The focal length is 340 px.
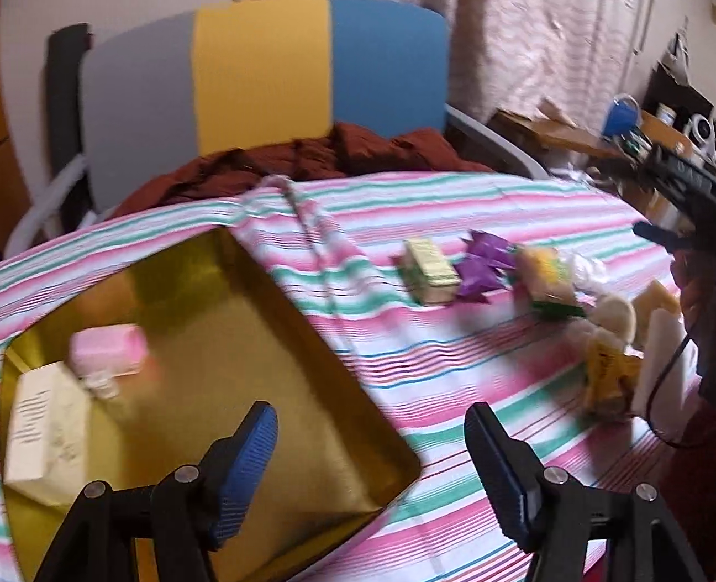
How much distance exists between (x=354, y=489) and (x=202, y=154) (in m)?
0.928

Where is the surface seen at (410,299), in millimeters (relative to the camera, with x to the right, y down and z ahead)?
(50, 8, 326)

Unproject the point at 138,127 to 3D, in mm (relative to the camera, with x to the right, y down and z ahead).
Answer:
(-615, -469, 727)

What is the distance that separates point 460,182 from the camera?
519mm

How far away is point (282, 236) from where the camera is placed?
377 millimetres

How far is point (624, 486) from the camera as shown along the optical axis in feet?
0.598

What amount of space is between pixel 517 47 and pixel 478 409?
1.243 m

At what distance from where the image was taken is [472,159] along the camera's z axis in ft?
3.234

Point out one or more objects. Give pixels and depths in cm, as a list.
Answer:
- table (442, 490): 19.1 cm

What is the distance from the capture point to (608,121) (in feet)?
4.255

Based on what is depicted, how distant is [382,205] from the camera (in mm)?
449

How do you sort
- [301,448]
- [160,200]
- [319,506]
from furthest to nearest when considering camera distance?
1. [160,200]
2. [301,448]
3. [319,506]

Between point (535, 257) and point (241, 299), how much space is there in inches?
12.22

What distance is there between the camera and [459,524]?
173 millimetres

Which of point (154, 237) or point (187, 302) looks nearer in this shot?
point (187, 302)

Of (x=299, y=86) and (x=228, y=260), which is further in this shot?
(x=299, y=86)

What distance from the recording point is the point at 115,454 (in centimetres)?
18.8

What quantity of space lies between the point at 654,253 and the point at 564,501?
2.222 ft
